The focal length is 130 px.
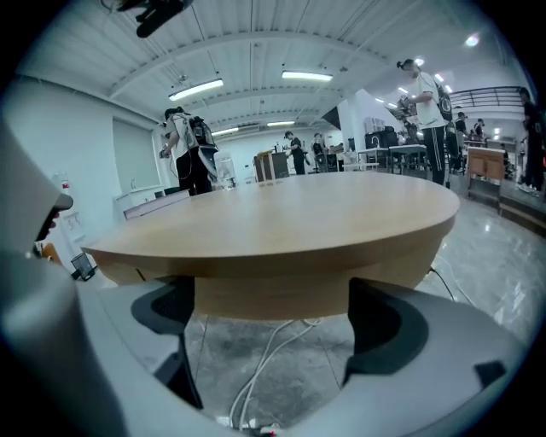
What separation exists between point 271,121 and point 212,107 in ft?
8.009

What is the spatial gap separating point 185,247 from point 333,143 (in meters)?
6.578

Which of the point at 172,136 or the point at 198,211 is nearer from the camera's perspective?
the point at 198,211

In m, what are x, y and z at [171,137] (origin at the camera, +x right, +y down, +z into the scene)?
(-1.032, -0.812, 1.023)

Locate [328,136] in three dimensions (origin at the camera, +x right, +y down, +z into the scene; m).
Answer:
(2.583, -3.560, 4.947)

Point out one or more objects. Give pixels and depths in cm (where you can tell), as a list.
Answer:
- wooden band beneath [273,294]
- table [273,230]: 7.3 cm

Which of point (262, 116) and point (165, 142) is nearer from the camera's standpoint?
point (165, 142)

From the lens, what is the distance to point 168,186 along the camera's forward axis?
303.5 centimetres

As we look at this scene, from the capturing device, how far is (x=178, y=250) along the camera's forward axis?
6.7 cm

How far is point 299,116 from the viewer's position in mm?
4265

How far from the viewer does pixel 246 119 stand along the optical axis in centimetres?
410.0

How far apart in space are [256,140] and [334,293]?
5843 mm

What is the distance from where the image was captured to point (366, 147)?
290.6 cm

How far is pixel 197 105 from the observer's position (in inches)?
96.87

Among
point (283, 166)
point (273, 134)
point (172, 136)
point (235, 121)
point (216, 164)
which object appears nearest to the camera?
point (216, 164)

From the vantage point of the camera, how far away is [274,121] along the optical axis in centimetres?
446.5

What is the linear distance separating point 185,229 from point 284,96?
15.252 ft

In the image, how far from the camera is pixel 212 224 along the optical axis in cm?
10.3
